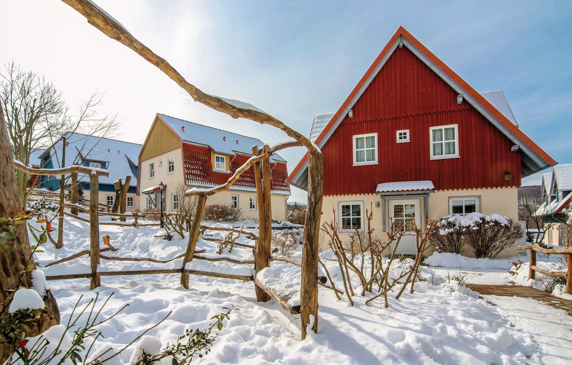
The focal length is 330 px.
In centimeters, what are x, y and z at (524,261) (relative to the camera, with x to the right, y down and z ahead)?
(755, 252, 1041)

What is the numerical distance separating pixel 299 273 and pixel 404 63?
9876 mm

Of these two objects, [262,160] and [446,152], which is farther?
[446,152]

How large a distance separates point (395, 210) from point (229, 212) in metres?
9.94

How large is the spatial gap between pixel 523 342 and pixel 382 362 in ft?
6.98

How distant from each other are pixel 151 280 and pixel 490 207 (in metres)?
11.1

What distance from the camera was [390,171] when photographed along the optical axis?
1295 centimetres

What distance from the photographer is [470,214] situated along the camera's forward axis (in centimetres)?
1094

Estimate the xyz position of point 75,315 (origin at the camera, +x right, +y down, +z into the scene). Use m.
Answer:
(-2.40, 1.51, 3.73)

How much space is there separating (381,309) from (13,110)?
45.4 ft

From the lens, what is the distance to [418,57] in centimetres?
1290

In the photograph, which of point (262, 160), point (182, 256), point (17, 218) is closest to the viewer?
point (17, 218)

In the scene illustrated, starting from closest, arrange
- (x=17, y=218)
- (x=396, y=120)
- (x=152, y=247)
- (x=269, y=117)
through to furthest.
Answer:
1. (x=17, y=218)
2. (x=269, y=117)
3. (x=152, y=247)
4. (x=396, y=120)

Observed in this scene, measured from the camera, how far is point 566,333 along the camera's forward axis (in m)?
4.06

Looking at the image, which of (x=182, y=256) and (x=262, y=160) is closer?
(x=262, y=160)

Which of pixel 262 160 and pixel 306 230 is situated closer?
pixel 306 230

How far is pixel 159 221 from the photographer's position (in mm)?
15184

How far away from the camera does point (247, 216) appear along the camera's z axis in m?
23.2

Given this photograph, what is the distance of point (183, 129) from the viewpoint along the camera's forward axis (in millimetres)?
23019

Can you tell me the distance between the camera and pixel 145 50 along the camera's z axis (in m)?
2.14

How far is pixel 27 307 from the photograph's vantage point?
59.0 inches

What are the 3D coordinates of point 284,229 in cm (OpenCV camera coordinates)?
(-11, 257, 1803)

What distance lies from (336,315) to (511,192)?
1055 centimetres
